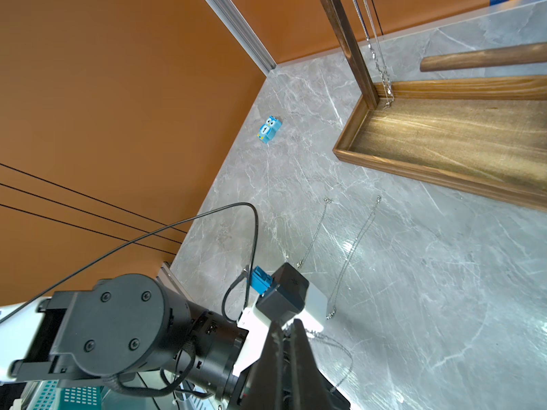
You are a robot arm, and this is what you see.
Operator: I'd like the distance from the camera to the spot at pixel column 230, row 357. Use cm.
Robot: 20.9 centimetres.
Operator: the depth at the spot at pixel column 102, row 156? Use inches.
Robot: 23.8 inches.
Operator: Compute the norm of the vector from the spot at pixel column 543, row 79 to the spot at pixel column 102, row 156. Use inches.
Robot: 33.1 inches.
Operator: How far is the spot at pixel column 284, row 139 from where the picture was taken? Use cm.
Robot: 60.6 centimetres.
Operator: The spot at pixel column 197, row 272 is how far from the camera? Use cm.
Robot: 63.1 centimetres.
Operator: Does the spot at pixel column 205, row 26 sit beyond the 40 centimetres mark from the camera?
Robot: Yes.
